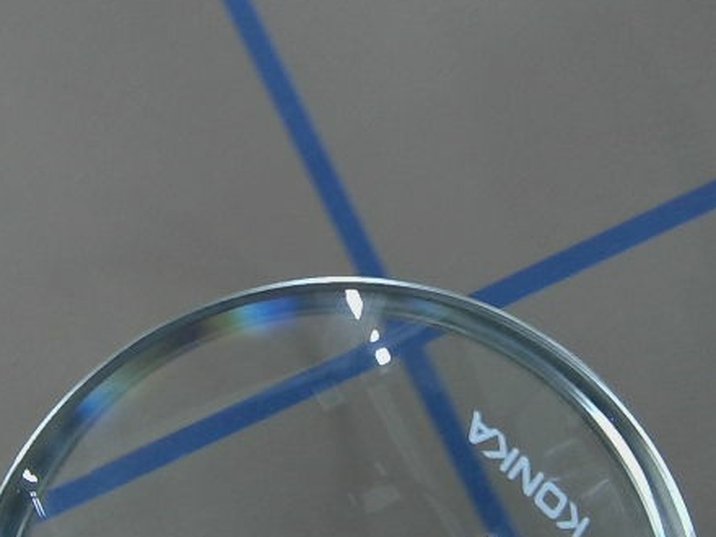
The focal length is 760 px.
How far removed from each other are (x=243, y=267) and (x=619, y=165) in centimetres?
14.7

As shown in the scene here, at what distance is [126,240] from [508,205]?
0.146m

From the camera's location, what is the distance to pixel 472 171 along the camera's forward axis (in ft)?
0.960

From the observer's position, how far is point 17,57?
0.291 meters

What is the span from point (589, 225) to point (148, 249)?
16.8cm

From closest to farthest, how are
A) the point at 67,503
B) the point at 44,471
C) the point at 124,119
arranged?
the point at 44,471, the point at 67,503, the point at 124,119

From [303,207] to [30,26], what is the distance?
0.128 m

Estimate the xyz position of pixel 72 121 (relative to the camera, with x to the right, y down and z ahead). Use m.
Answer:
(-0.110, -0.057, 0.290)

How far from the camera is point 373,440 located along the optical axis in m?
0.277

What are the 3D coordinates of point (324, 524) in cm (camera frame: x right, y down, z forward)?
(-1.2, 9.4, 27.1)

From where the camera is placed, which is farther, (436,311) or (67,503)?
(67,503)

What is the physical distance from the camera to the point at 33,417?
28.1cm

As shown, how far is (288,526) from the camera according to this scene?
0.271m

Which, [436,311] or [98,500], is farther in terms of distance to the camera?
[98,500]

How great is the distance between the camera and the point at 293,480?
0.899 ft

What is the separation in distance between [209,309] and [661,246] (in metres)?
0.177

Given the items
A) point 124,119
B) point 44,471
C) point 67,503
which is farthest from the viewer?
point 124,119

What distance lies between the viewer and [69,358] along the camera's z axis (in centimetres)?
28.3

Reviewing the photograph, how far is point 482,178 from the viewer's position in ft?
0.959

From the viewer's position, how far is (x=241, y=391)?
279 millimetres

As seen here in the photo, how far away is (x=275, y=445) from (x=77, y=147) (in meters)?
0.137

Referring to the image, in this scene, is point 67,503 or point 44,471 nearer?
point 44,471

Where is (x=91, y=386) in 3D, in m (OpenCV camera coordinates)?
(-0.073, 0.032, 0.201)
